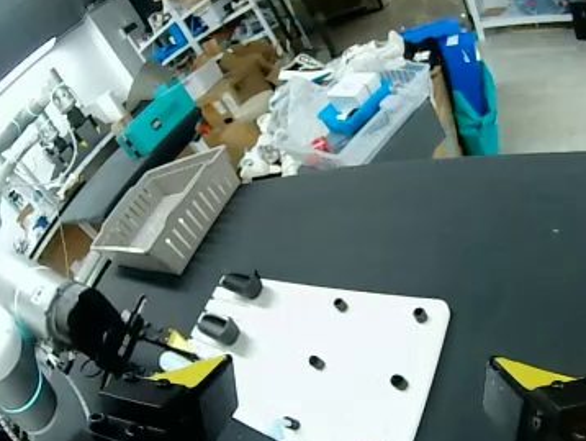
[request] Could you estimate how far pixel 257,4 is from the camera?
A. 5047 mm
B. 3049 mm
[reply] B.
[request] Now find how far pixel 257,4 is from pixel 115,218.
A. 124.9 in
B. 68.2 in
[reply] A.
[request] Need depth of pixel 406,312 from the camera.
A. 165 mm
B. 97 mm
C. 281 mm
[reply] C.
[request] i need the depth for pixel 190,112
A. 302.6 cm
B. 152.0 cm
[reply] B.
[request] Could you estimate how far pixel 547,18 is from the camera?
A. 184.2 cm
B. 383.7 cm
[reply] A.
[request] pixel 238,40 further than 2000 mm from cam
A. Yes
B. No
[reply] A.
